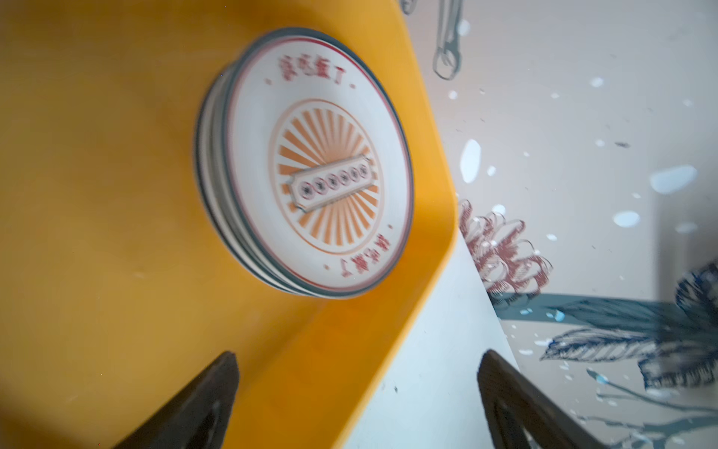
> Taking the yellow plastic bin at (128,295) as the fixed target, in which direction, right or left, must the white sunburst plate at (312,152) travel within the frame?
left
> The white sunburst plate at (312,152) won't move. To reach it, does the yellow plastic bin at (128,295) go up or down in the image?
up
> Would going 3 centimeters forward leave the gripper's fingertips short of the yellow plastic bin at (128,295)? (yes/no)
yes
